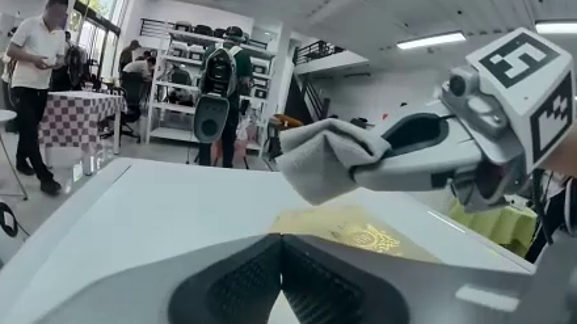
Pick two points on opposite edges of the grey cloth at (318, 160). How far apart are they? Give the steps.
True span ≈ 6.9 cm
Opposite edges: (295, 186), (350, 125)
Span in pixels = √((350 − 295)² + (186 − 125)²) = 82 px
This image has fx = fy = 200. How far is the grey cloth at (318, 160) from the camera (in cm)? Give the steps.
Distance = focal length × true span / span in pixels = 200 × 6.9 / 82 = 16.8 cm
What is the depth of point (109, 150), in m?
2.354
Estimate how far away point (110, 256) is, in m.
0.164
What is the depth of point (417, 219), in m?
0.410
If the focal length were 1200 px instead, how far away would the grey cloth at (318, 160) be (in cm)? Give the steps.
Distance = focal length × true span / span in pixels = 1200 × 6.9 / 82 = 101.0 cm
